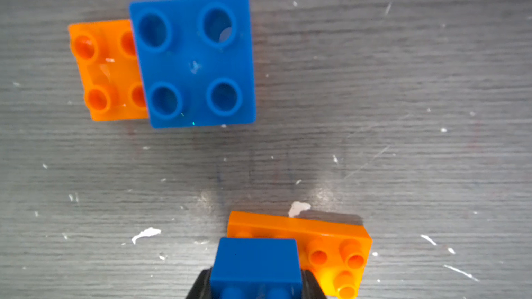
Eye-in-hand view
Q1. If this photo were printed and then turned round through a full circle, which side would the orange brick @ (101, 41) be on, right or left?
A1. left

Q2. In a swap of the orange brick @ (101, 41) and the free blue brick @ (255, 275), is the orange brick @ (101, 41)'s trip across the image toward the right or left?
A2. right

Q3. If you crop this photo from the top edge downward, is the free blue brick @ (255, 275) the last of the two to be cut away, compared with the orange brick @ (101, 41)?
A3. yes

